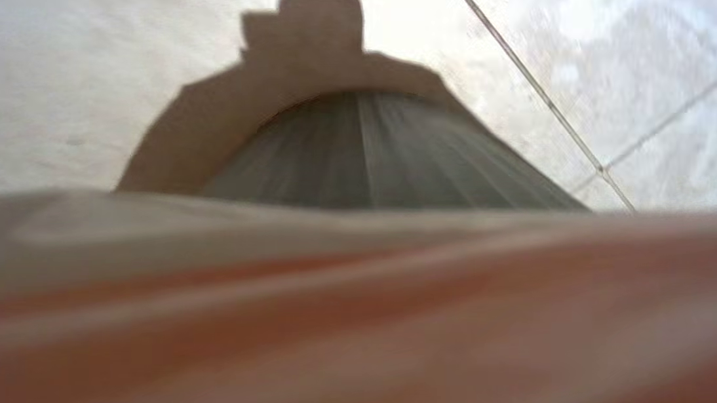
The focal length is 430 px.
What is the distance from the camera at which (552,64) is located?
290 millimetres

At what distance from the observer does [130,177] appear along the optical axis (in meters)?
0.289

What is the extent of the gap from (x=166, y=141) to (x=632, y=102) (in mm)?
320

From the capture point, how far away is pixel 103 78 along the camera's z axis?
26.4 centimetres

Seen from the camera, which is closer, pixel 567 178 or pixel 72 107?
pixel 72 107

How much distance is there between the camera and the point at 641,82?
0.976 feet

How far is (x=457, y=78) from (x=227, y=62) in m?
0.149

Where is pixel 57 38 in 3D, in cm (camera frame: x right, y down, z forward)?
(-18.5, -10.0, 25.3)

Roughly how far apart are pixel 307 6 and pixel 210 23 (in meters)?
0.060

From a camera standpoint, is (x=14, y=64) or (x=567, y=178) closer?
(x=14, y=64)

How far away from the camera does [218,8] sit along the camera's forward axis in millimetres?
254

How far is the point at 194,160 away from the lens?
29.3 centimetres

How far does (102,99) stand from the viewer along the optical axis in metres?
0.269

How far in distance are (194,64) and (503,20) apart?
0.198m

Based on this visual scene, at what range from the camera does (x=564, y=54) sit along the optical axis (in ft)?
0.946

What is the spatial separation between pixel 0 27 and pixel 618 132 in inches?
16.05

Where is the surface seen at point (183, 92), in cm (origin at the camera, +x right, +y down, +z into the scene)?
(-11.3, -7.1, 27.1)

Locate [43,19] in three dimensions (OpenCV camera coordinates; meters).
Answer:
(-0.190, -0.110, 0.249)

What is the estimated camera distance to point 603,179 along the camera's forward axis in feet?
1.052

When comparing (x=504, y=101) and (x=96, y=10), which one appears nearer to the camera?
(x=96, y=10)

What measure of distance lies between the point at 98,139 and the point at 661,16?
1.240 feet
